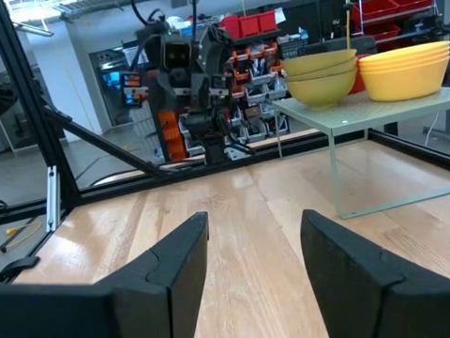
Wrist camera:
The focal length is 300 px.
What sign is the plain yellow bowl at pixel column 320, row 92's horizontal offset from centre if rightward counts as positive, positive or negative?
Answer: positive
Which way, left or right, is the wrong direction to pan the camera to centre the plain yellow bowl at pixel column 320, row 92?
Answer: left
